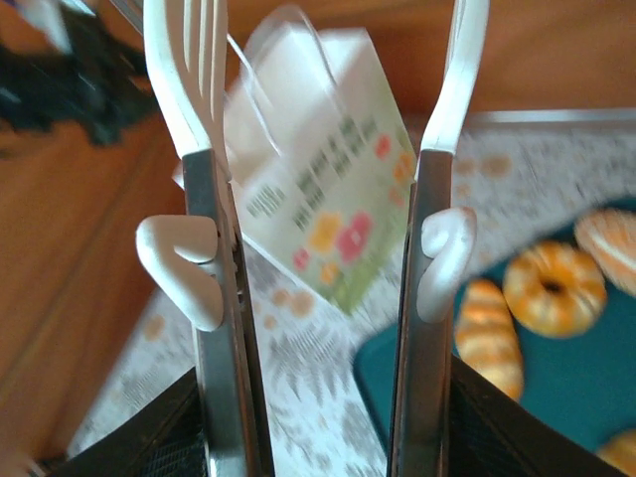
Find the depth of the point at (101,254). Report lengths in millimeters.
The point at (101,254) sits about 669 millimeters away.

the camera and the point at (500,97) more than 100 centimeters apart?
No.

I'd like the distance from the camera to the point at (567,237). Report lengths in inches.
I'd estimate 17 inches.

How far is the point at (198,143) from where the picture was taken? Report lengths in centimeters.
The point at (198,143) sits about 9 centimeters away.

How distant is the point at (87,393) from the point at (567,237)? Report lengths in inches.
Roughly 31 inches in a straight line.

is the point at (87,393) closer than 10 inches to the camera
No.

